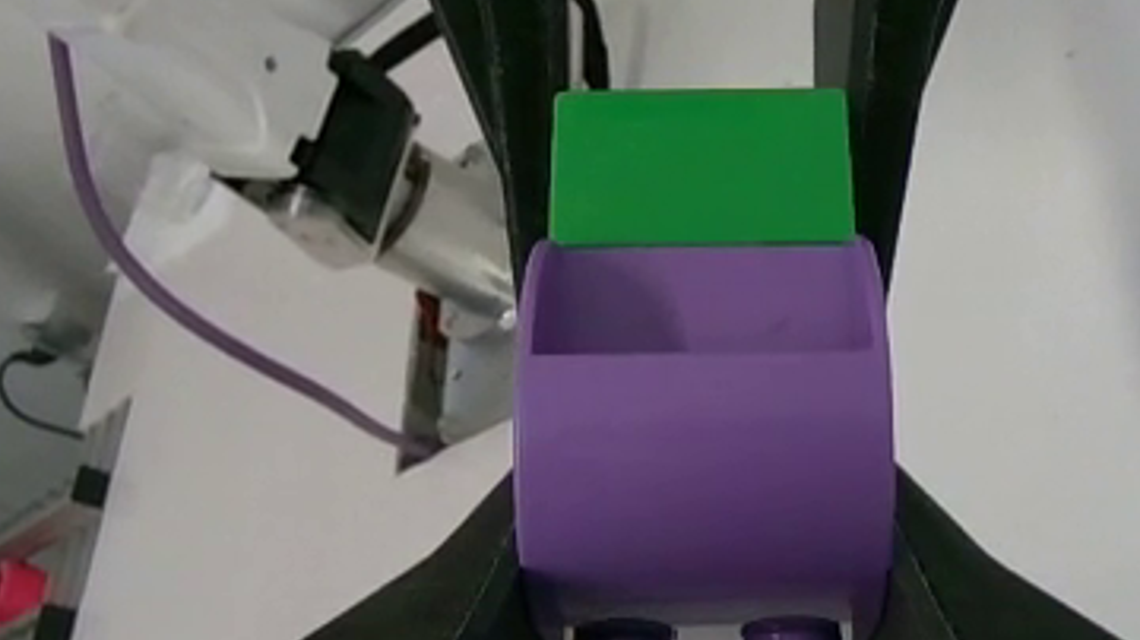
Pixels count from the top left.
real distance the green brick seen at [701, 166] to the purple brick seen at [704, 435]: 37 mm
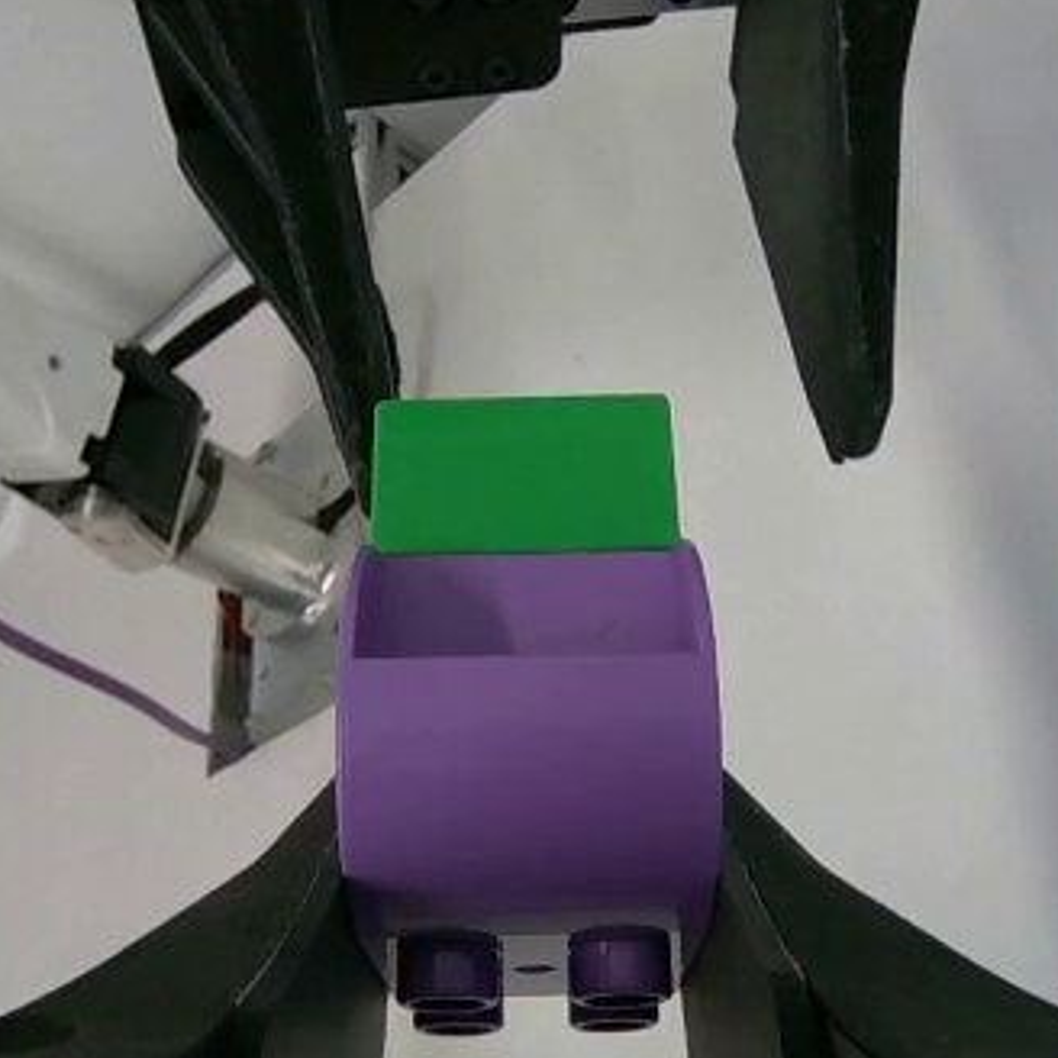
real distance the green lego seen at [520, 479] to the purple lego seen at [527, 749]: 37 mm
